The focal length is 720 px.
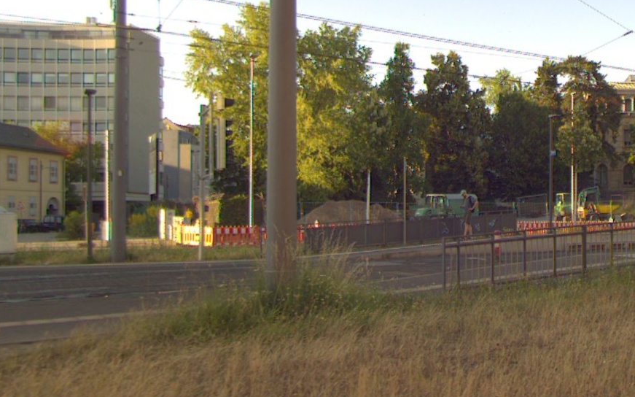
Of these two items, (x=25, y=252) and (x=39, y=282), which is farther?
(x=25, y=252)

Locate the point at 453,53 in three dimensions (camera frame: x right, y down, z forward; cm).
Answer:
(1477, -1519, 7695)

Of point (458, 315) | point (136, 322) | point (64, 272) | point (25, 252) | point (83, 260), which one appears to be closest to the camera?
point (136, 322)

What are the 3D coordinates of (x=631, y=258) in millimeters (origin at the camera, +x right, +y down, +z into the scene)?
(5561, 1041, 11990)

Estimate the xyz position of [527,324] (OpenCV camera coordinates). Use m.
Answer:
(2.53, 1.47, 8.40)

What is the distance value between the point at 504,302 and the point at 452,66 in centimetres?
6922

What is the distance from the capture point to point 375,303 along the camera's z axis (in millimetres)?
9011

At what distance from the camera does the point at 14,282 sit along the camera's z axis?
14453mm

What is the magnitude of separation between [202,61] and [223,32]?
28.0 ft

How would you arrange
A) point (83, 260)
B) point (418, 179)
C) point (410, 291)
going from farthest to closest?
point (418, 179), point (83, 260), point (410, 291)

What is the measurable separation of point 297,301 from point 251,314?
0.67m

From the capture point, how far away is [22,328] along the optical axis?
9016 mm

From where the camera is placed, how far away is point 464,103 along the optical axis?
248 ft

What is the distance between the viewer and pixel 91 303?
1109 cm

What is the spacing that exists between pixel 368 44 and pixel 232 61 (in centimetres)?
1425

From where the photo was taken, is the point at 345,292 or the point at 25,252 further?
the point at 25,252

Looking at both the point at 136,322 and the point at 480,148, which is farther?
the point at 480,148

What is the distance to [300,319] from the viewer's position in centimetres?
869

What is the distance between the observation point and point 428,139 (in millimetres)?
75020

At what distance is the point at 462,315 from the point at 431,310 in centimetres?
42

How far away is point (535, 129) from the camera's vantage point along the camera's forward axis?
2863 inches

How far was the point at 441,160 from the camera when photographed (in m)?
76.5

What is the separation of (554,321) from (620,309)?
124 cm
